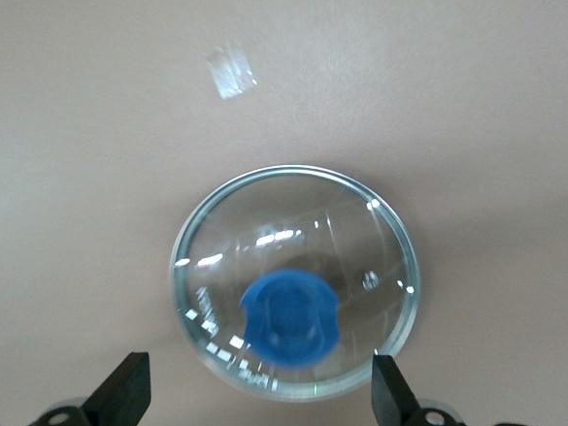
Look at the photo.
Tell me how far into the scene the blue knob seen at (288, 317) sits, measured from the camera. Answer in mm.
About 216 mm.
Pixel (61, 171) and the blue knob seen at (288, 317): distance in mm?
I get 183 mm.
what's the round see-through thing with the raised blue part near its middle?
a glass lid
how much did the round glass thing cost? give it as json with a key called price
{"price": "can't tell from the photo"}
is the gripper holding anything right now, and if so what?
nothing, it looks open and empty
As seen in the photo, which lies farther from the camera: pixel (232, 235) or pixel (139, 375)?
Pixel (232, 235) lies farther out.
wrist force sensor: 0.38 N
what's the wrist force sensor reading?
the wrist force sensor reads 0.38 N.
